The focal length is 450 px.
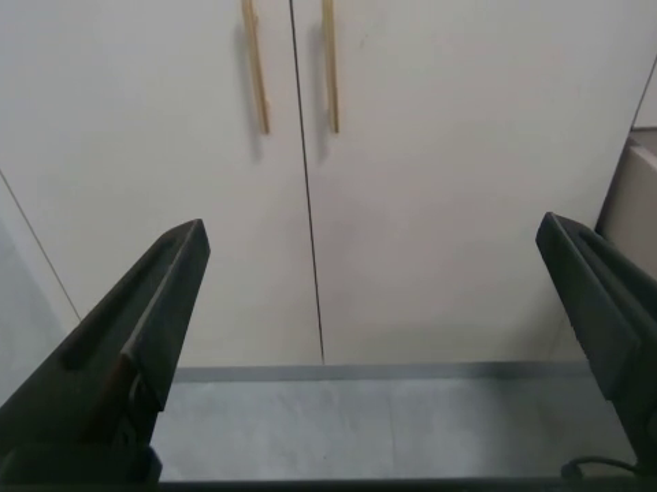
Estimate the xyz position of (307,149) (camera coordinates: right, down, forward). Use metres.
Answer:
(-0.024, -0.112, 0.526)

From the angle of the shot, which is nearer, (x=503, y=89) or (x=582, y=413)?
(x=503, y=89)

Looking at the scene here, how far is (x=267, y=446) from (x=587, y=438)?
21.16 inches

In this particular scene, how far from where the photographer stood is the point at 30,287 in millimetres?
646

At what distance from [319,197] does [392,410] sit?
43.4 cm

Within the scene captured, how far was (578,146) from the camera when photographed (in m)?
0.52

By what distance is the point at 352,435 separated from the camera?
29.81 inches

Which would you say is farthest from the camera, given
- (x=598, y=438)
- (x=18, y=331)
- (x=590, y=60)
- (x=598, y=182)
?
(x=598, y=438)

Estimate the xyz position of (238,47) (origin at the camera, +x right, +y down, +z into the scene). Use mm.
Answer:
(-91, -203, 462)

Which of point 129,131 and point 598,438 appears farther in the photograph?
point 598,438

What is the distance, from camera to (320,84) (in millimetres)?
482

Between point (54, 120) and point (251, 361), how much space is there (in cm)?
44.8

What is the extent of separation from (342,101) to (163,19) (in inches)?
7.68

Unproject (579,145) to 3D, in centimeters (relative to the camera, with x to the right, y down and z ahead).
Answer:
(29.3, -11.7, 51.4)

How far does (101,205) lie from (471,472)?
26.49 inches

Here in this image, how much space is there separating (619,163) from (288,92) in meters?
0.41

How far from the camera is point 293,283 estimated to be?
64.9 centimetres

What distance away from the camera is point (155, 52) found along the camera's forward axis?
0.47m

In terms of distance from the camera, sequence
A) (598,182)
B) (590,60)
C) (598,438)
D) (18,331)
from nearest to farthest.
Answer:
1. (590,60)
2. (598,182)
3. (18,331)
4. (598,438)

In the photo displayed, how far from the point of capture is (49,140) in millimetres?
528

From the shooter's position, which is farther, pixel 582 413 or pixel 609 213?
pixel 582 413

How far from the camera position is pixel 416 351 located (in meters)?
0.73

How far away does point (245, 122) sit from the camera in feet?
1.67
